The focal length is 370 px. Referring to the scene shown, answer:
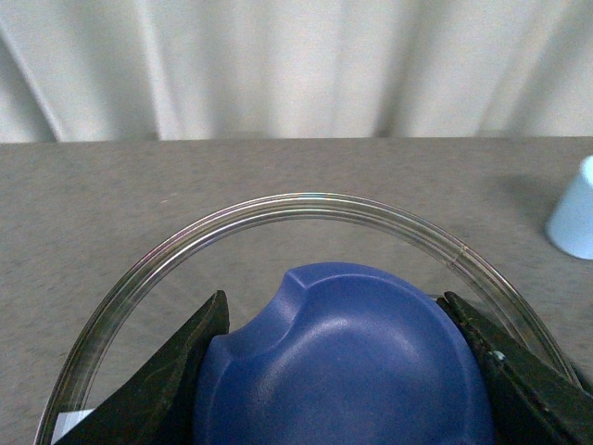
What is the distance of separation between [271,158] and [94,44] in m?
0.225

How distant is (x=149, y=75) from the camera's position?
0.408m

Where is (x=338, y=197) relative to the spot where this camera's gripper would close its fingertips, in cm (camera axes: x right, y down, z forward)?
(0.9, -3.4, 5.6)

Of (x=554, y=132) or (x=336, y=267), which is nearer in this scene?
(x=336, y=267)

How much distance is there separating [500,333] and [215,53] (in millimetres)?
414

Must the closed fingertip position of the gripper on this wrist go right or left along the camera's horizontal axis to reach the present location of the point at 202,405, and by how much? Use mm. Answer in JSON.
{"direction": "left", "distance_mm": 27}

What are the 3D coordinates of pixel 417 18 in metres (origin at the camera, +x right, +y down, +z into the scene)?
(0.133, -0.229, 0.400)

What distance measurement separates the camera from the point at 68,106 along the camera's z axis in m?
0.428

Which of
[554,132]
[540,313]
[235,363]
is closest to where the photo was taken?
[235,363]

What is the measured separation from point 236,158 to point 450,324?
41.2cm

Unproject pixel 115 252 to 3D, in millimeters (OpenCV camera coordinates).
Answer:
(-178, 24, 364)

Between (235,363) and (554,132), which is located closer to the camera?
(235,363)

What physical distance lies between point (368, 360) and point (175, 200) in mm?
368

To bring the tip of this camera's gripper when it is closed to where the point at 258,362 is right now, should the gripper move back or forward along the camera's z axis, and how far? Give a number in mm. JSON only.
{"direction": "back", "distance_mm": 23}

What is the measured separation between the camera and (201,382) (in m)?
0.076

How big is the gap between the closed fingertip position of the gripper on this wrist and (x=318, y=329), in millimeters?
18

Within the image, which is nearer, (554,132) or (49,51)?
(49,51)

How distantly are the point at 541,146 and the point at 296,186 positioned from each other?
1.136 feet

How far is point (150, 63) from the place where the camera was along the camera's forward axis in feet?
1.286

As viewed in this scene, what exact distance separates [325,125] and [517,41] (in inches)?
9.08

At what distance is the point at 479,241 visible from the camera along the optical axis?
0.383m

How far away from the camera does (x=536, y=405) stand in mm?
64

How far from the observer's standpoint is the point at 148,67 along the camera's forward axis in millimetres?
398

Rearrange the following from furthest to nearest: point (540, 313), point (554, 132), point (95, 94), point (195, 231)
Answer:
point (554, 132)
point (95, 94)
point (540, 313)
point (195, 231)

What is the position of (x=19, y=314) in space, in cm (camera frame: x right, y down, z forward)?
(-23.9, 7.5, 31.7)

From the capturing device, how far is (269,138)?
0.500 m

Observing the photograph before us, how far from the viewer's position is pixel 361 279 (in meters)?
0.084
